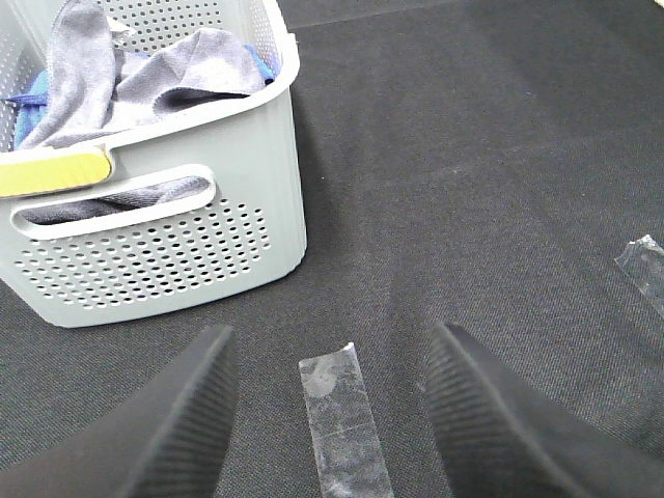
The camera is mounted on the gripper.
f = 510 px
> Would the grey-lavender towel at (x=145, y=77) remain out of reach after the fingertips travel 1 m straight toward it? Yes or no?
No.
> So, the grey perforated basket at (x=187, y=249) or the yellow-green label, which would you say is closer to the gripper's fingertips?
The yellow-green label.
